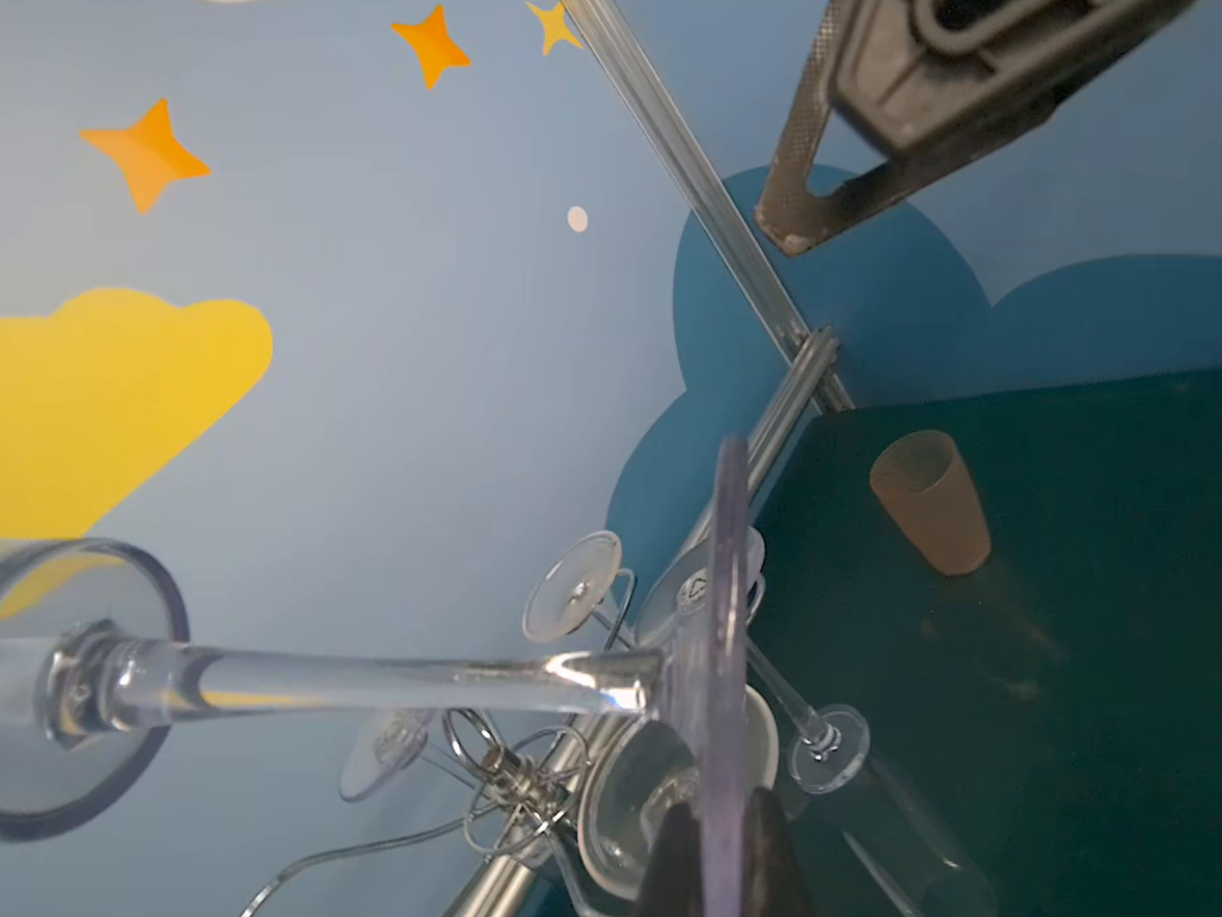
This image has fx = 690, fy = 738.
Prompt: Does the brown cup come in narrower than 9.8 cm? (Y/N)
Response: Y.

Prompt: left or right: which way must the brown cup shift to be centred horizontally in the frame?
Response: Left.

